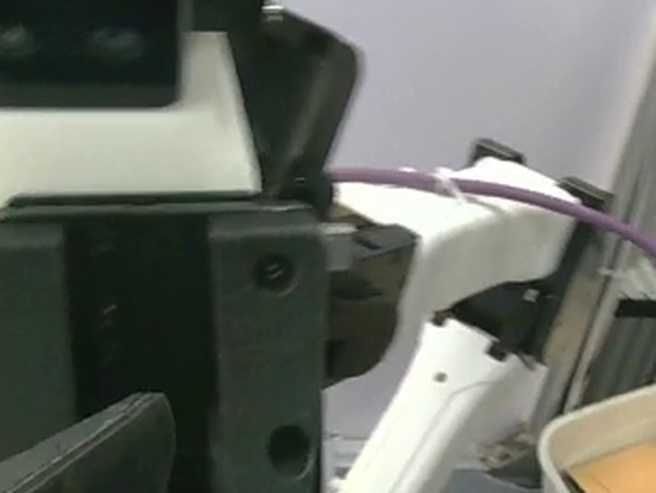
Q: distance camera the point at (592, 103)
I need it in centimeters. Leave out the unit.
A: 65.9
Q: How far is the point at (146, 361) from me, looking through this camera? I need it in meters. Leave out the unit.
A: 0.171
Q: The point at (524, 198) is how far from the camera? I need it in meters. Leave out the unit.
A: 0.433
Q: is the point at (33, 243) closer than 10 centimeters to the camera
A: No
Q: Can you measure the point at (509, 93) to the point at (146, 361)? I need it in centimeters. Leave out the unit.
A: 53.2
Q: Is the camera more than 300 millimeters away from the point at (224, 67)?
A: No
